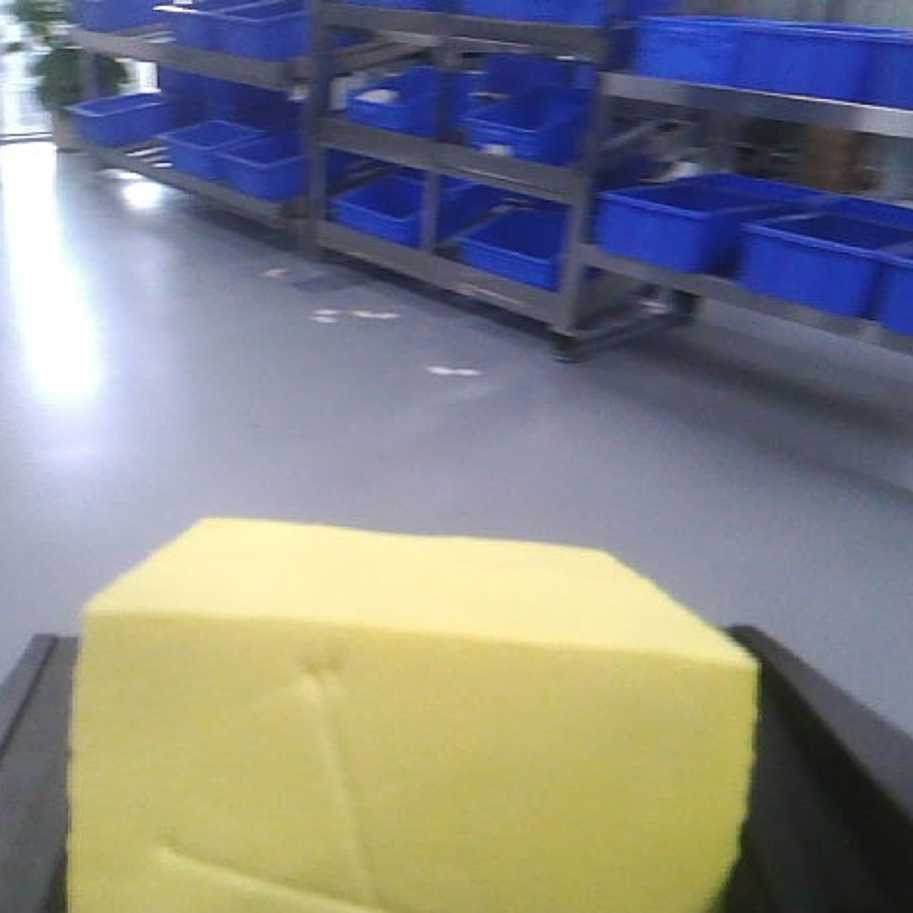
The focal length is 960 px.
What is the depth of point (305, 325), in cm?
318.3
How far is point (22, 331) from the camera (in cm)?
306.6
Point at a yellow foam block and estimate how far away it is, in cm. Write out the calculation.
Pixel: (340, 729)
Edge pixels: (72, 725), (752, 725)
Size in pixels = 752 - 72 = 680 px
Physical size ≈ 5.9 cm
Distance from the camera = focal length * physical size / size in pixels = 960 * 5.9 / 680 = 8.3 cm
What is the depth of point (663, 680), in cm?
8.3
